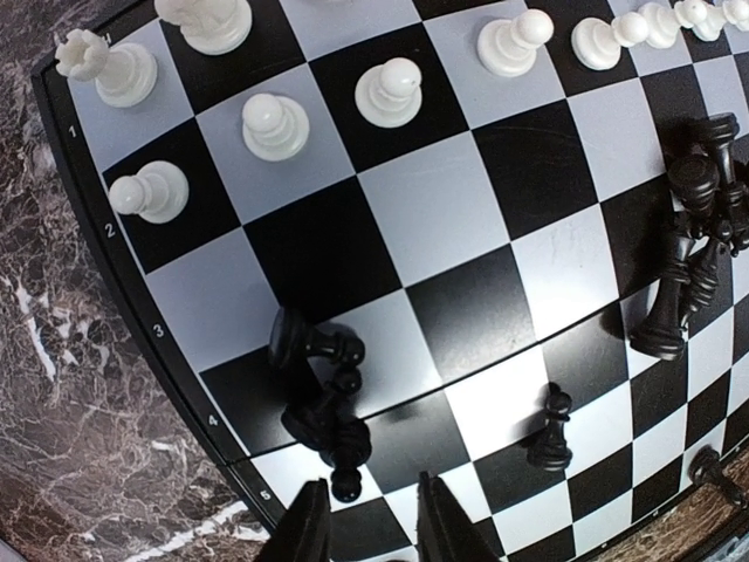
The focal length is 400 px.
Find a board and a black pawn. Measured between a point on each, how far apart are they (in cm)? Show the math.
Board: pixel (480, 237), depth: about 10.2 cm
Black pawn: pixel (295, 338), depth: about 9.1 cm
Offset in the image plane: about 5.3 cm
Depth offset = 10.2 - 9.1 = 1.1 cm
Straight-line distance = sqrt(offset in the image plane^2 + depth offset^2) = sqrt(5.3^2 + 1.1^2) = 5.4 cm
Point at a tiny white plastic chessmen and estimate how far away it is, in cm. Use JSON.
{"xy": [155, 193], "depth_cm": 8.5}
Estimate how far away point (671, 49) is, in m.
0.091
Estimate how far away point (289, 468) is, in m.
0.117
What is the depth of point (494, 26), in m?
0.084
